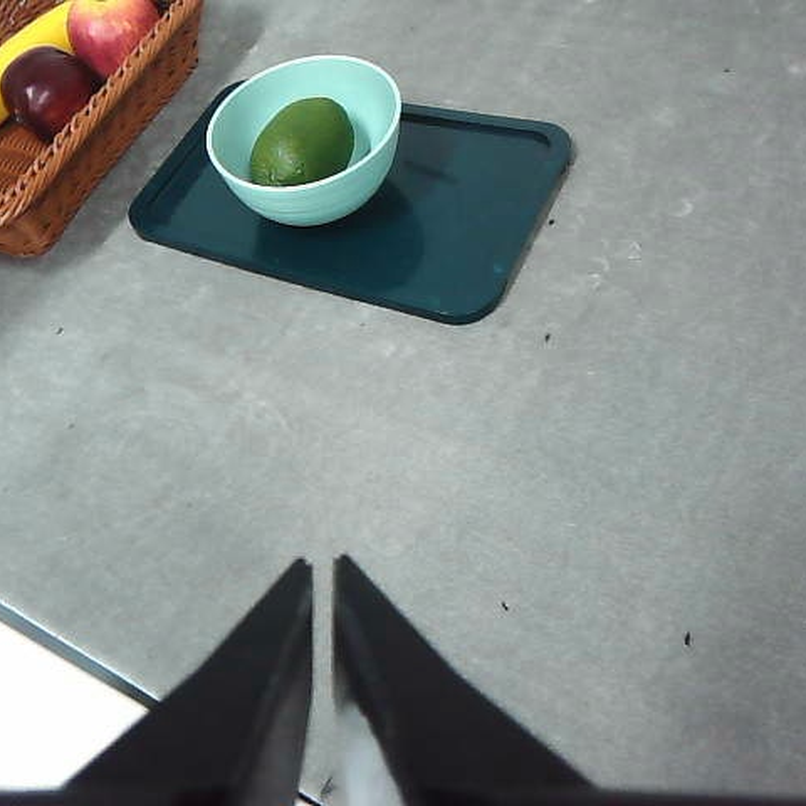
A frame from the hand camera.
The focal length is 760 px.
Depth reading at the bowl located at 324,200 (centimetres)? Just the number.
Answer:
43.5
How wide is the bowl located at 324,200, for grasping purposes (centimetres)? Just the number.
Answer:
11.2
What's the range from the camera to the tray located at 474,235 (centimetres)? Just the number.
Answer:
45.4
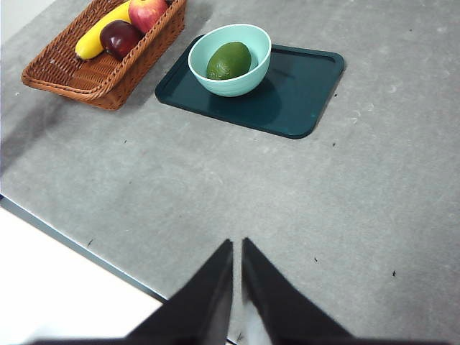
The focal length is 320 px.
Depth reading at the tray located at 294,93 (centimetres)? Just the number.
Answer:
46.6
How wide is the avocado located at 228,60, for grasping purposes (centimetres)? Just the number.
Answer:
5.9
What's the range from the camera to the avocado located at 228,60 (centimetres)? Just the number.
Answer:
44.5
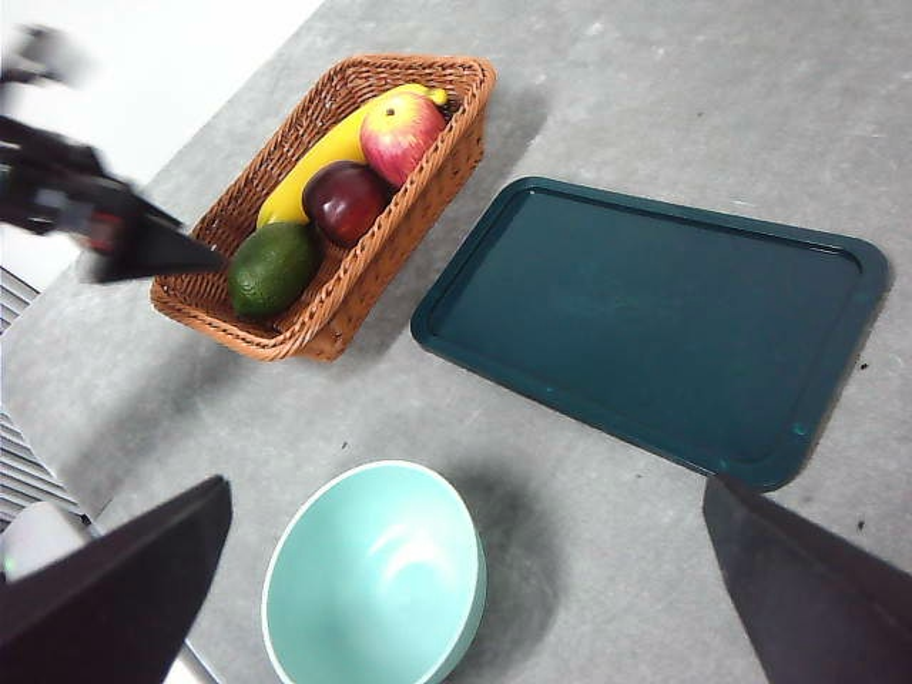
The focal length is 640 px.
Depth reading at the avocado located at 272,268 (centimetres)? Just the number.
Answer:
49.5
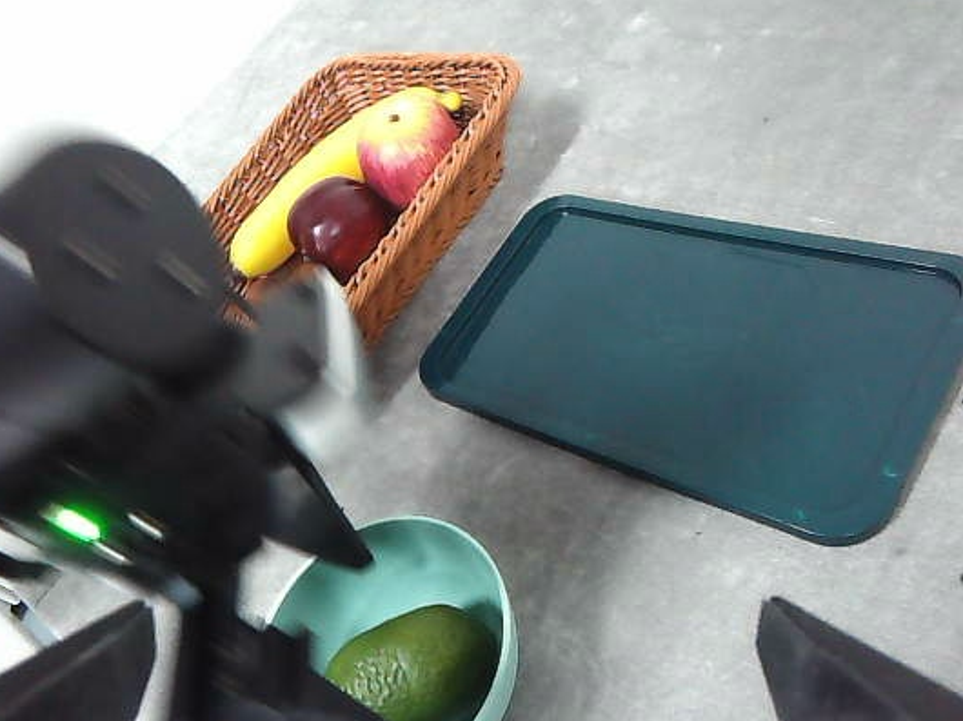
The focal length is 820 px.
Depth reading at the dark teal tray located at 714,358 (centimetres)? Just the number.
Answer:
42.0
